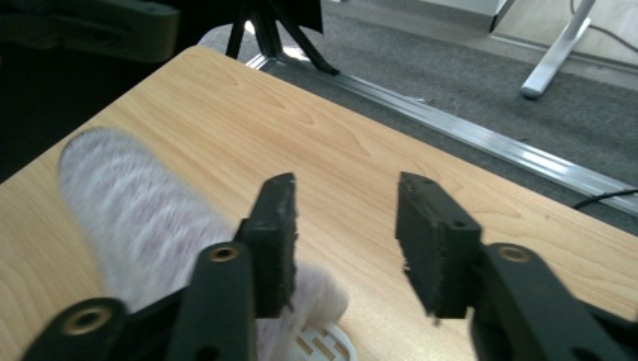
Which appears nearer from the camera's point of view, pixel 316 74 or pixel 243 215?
pixel 243 215

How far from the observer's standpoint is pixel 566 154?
1030 millimetres

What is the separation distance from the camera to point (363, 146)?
37.1cm

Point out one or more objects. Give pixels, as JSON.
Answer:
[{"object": "towel", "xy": [136, 218]}]

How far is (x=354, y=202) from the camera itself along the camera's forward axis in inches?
13.10

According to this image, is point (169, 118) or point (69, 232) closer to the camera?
point (69, 232)

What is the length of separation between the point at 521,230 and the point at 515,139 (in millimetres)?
943

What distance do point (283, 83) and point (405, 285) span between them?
30.7 centimetres

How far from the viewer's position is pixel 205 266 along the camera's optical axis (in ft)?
0.219

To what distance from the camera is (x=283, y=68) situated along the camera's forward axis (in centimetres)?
147.9

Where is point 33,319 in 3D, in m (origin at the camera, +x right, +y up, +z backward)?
(-0.274, -0.135, -0.314)

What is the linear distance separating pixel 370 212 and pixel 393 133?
0.350ft

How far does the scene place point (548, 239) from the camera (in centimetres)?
28.5

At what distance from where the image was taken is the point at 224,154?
0.395 metres

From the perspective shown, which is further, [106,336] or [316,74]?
[316,74]

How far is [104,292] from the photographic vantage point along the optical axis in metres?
0.319

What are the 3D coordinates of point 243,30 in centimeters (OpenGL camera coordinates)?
(-32.0, 63.4, -138.2)

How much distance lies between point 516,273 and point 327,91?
1338 millimetres
